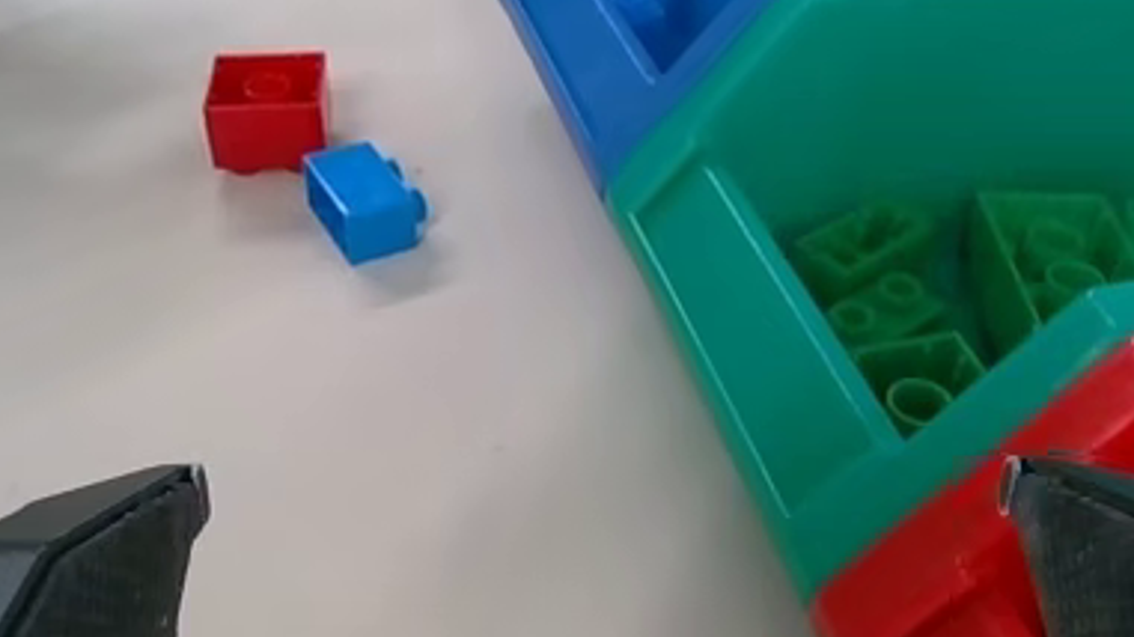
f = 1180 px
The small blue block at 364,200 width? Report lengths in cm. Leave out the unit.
2.5
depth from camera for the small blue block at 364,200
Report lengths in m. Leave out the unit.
0.297
